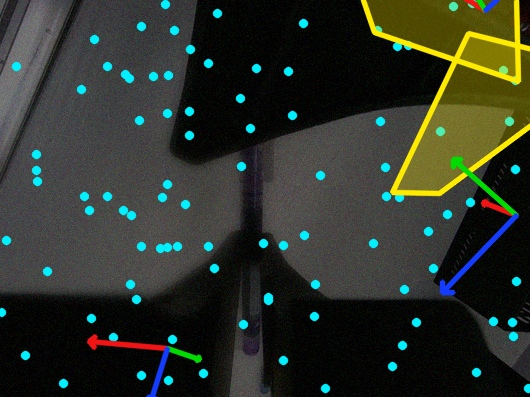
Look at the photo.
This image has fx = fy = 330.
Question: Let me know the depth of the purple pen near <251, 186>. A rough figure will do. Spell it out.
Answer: five inches

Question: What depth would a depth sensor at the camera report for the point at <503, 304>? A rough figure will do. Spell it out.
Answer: twelve inches

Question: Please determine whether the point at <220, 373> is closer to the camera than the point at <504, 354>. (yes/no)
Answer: yes

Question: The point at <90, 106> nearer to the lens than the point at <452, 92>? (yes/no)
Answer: no

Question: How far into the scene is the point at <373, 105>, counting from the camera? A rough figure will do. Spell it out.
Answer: four inches

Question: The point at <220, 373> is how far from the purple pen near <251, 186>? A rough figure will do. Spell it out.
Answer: three inches

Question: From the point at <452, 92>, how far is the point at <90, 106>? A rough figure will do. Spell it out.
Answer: eight inches

